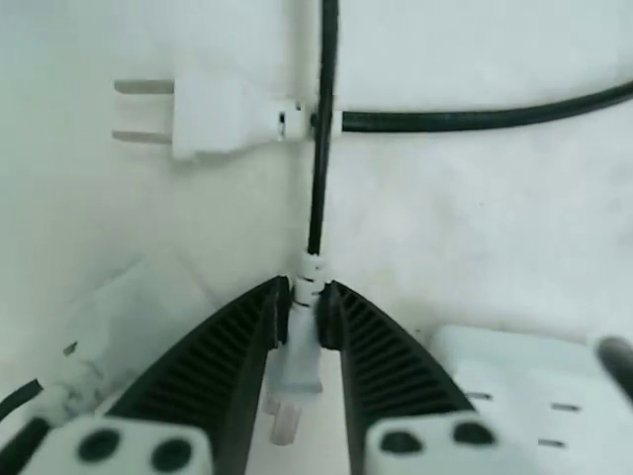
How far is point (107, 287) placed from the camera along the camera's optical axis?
14.6cm

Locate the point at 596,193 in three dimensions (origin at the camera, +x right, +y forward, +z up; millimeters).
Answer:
(77, 127, 13)

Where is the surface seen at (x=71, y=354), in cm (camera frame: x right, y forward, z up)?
(-8.0, 14.1, -3.7)

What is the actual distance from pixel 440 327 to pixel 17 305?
5.60 inches

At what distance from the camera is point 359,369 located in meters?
0.097

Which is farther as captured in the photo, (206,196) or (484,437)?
(206,196)

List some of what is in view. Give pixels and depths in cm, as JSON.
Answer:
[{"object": "socket", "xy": [514, 386], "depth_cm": 12.1}, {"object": "pale plug", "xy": [295, 372], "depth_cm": 13.5}]

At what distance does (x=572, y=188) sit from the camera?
0.127 m

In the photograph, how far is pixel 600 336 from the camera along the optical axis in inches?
5.47

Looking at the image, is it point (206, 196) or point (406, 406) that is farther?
point (206, 196)

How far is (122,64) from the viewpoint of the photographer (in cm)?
12.6

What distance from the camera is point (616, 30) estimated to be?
0.370 feet

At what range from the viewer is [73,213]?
14.1 centimetres

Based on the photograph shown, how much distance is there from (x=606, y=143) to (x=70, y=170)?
155 millimetres

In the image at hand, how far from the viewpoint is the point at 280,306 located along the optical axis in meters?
0.126

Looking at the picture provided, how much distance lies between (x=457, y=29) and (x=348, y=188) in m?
0.051

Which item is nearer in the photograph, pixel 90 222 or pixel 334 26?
pixel 334 26

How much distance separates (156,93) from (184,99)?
0.040 ft
